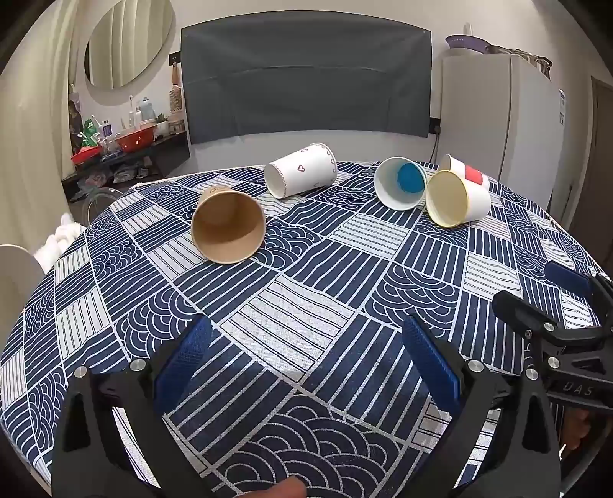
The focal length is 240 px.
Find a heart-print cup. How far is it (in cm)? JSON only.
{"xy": [307, 168], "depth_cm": 31.2}
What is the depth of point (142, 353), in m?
0.132
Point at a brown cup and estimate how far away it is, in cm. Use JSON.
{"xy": [228, 222], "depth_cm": 25.1}
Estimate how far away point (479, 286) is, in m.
0.183
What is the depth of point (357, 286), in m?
0.193
